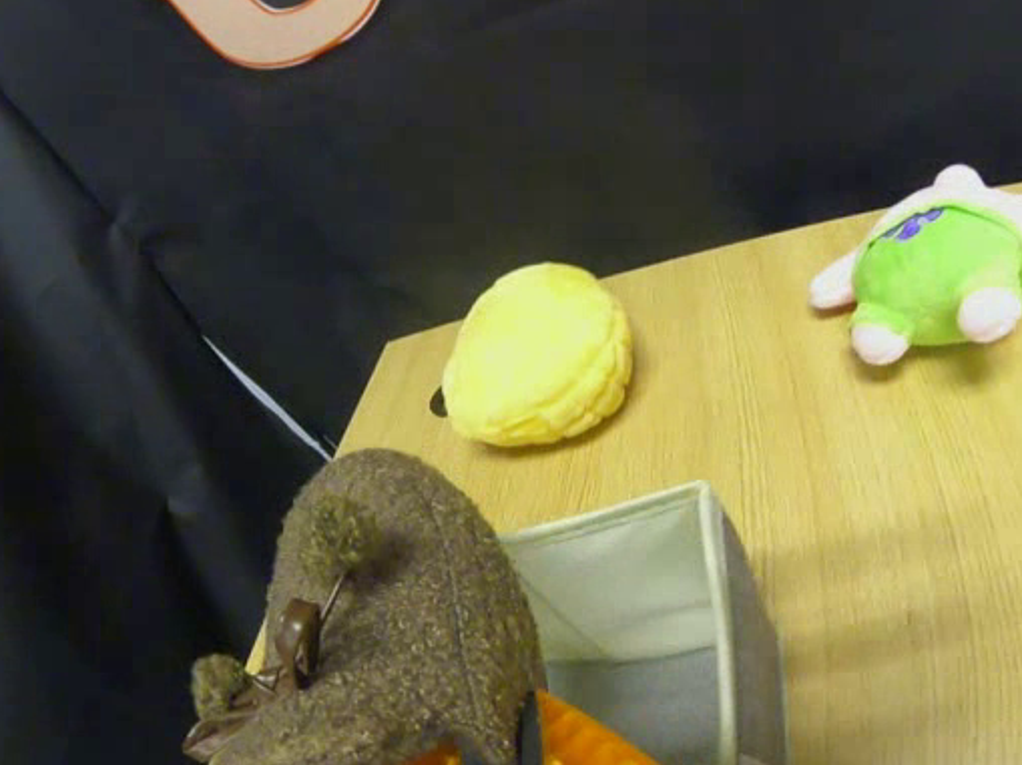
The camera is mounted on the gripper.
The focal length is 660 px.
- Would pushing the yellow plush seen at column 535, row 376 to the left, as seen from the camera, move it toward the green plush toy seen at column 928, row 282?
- no
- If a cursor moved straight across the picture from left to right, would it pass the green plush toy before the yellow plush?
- no
